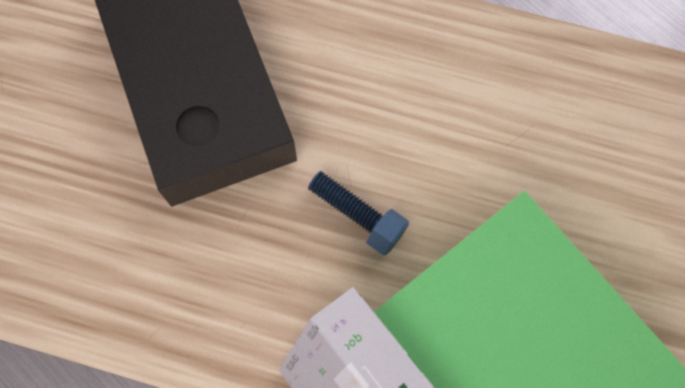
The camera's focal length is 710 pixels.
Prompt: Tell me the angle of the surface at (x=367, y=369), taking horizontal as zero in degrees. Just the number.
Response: 16

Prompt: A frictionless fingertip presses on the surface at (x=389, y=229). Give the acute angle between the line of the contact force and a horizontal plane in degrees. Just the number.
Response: 90

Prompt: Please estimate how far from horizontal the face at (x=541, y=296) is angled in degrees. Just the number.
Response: 0

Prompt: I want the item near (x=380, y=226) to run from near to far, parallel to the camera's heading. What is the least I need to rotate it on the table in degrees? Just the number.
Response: 55

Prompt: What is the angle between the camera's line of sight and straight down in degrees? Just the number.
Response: 17

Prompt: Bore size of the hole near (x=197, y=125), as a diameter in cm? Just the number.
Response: 2.1

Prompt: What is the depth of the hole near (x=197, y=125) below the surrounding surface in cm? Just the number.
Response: 0.4

